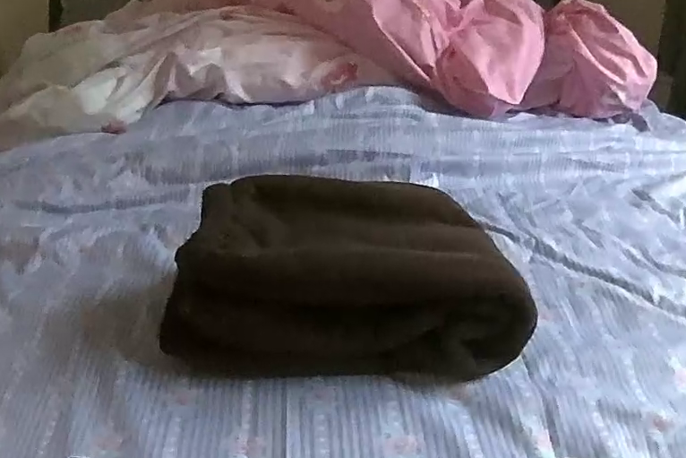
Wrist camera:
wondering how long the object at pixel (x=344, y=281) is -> 25.1 cm
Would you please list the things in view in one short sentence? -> A folded dark brown cloth lies on a bed with a light blue patterned sheet, with pink and pale floral fabric behind it.
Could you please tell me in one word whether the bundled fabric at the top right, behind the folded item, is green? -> Pink
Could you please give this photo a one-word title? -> Bedding
